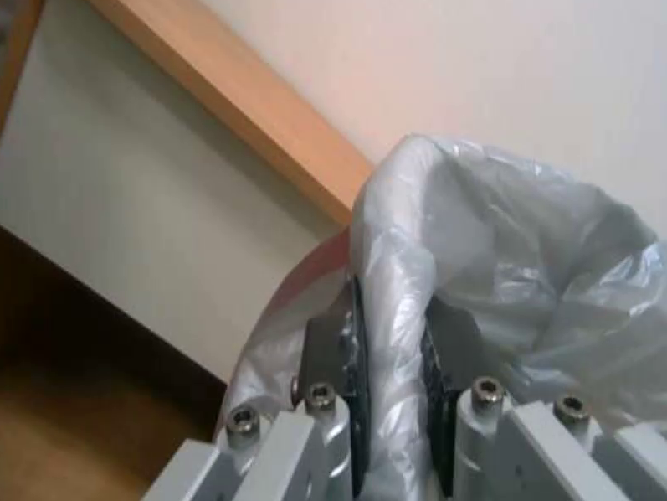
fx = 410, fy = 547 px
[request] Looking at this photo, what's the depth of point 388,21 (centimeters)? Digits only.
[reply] 58.4
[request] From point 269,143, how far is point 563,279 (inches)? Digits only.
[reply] 8.2
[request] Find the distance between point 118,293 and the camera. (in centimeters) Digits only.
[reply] 34.2
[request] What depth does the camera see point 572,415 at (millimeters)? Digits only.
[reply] 85
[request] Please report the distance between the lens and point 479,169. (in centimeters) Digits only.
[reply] 15.8
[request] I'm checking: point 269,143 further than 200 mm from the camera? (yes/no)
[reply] Yes
